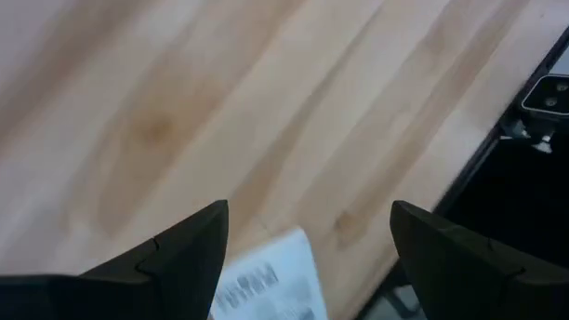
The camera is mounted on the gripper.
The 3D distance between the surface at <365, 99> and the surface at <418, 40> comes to 6.8 cm.
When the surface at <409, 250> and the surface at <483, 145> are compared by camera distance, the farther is the surface at <483, 145>.
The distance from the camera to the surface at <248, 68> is 18.9 cm.
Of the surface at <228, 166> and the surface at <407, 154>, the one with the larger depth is the surface at <407, 154>.
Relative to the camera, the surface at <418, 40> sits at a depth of 24.4 cm.
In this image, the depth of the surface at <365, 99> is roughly 23.5 cm.
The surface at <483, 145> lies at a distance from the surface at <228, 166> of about 27.5 cm.
